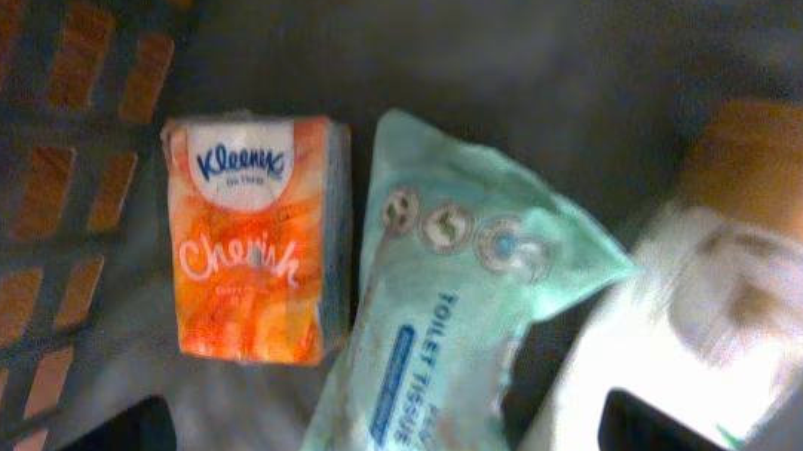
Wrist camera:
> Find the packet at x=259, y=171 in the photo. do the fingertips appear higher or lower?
The fingertips are lower in the photo.
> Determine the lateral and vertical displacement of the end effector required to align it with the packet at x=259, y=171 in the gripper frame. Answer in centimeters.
In the gripper's own frame, pointing the fingers straight at the packet at x=259, y=171 calls for a shift of 4 centimeters to the left and 3 centimeters up.
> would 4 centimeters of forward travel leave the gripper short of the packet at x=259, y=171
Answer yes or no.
Yes
